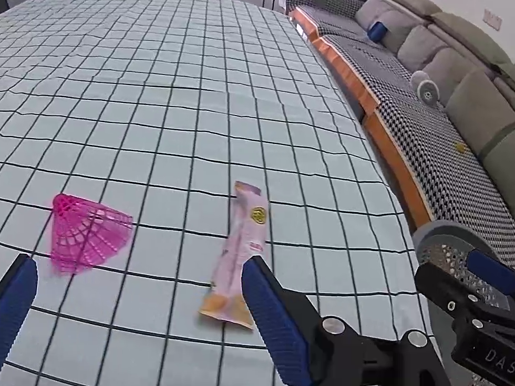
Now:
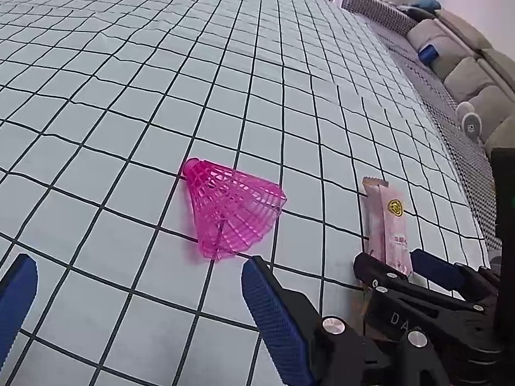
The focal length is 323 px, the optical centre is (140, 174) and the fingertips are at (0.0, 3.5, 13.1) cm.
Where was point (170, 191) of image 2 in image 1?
[45, 222]
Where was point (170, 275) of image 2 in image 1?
[39, 287]
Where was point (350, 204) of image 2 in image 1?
[218, 208]
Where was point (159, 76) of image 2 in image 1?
[51, 123]
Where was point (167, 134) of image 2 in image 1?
[49, 176]
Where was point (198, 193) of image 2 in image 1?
[60, 220]
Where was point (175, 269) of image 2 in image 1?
[45, 283]
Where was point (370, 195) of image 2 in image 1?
[239, 199]
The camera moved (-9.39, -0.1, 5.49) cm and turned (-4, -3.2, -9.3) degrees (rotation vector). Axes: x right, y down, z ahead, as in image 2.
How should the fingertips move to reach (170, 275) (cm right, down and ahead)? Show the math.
Match in image 1: (39, 287)
Lens distortion: too large to triangulate
Depth ≈ 18.1 cm
Right of the camera ≈ 1.7 cm
Down from the camera ≈ 5.9 cm
Offset = (right, down, depth) - fingertips = (1.7, 5.9, 18.1) - (0.0, 3.5, 13.1) = (1.7, 2.4, 5.0) cm
If I closed now, would that point be between the fingertips? no
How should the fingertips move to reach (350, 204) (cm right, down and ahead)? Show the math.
Match in image 1: (218, 208)
Lens distortion: too large to triangulate
Depth ≈ 22.7 cm
Right of the camera ≈ 17.5 cm
Down from the camera ≈ 2.5 cm
Offset = (right, down, depth) - fingertips = (17.5, 2.5, 22.7) - (0.0, 3.5, 13.1) = (17.5, -1.0, 9.6) cm
If I closed now, would that point be between the fingertips? no
